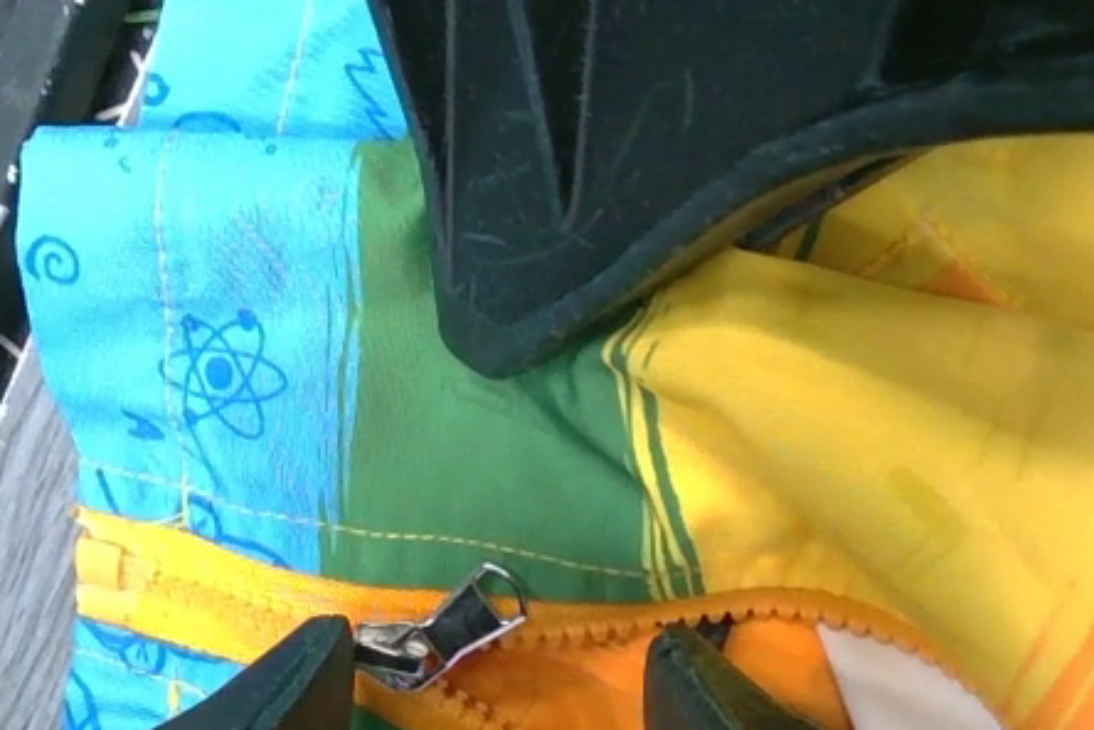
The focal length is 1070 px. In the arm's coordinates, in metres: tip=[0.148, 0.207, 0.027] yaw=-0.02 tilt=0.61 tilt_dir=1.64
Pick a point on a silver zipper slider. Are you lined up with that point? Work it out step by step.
Silver zipper slider: at (412, 649)
Spot straight below the gripper: (490, 642)
Error right in the image ≈ -0.011 m
Error up in the image ≈ -0.001 m
Image right, in the arm's axes = (cos(yaw), sin(yaw)) = (cos(-0.02), sin(-0.02)) = (1.000, -0.020)
Image up, in the arm's axes = (-sin(yaw), cos(yaw)) = (0.020, 1.000)
Move = error right × image right + error up × image up = -0.011 × (1.000, -0.020) + (-0.001) × (0.020, 1.000) = (-0.011, -0.001) m
Goal = tip + move = (0.148, 0.207) + (-0.011, -0.001) = (0.137, 0.206) m
Distance to move = √((-0.011)² + (-0.001)²) = 0.011 m
Lined up (within 0.02 m)? 0.011 < 0.02, so yes
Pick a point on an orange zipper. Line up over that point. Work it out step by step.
Orange zipper: at (173, 588)
Spot straight below the gripper: (490, 642)
Error right in the image ≈ -0.050 m
Error up in the image ≈ 0.003 m
Image right, in the arm's axes = (cos(yaw), sin(yaw)) = (cos(-0.02), sin(-0.02)) = (1.000, -0.020)
Image up, in the arm's axes = (-sin(yaw), cos(yaw)) = (0.020, 1.000)
Move = error right × image right + error up × image up = -0.050 × (1.000, -0.020) + 0.003 × (0.020, 1.000) = (-0.050, 0.004) m
Goal = tip + move = (0.148, 0.207) + (-0.050, 0.004) = (0.098, 0.211) m
Distance to move = √((-0.050)² + 0.004²) = 0.050 m
Lined up to begin with (within 0.02 m)? 0.050 ≥ 0.02, so no
